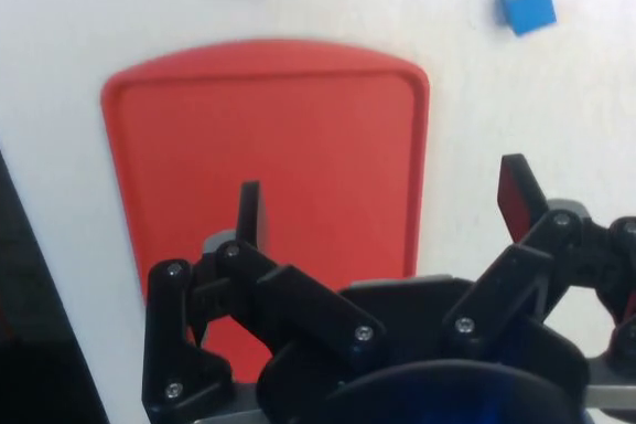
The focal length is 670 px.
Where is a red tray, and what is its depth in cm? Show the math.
Location: (262, 161)
Endpoints: (115, 166), (422, 163)
Span in the image = sqrt((422 - 115)^2 + (166 - 163)^2) = 307 px
Physical span: about 25.8 cm
Depth = focal length * physical span / span in the image = 670 * 25.8 / 307 = 56.3 cm
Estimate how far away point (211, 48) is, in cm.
49.9
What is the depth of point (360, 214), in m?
0.604
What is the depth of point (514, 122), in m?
0.555
